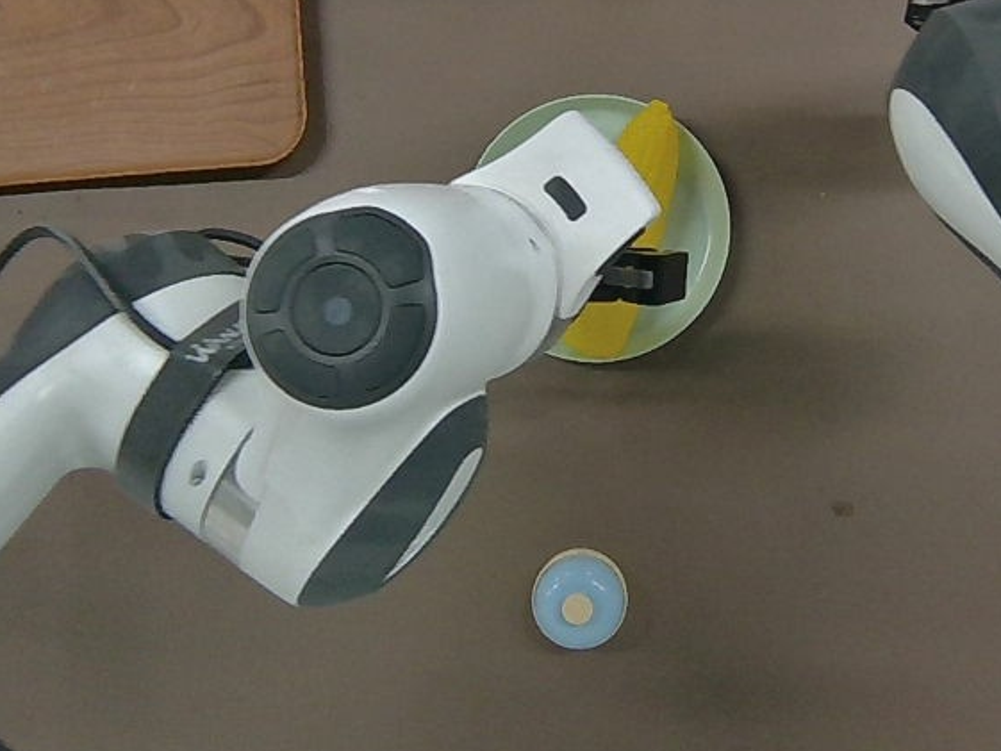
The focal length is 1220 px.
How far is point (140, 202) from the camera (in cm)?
85.0
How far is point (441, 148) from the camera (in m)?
0.855
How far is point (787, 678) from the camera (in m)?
0.827
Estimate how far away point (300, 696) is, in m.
0.821
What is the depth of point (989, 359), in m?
0.845
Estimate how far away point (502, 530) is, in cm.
83.8
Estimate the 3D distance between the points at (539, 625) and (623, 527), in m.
0.085
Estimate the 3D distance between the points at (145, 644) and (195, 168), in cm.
32.4
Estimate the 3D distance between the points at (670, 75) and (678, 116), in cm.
3.3
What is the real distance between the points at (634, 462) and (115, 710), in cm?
38.4
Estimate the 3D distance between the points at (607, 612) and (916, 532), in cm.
21.9
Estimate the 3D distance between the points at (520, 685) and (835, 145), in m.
0.428
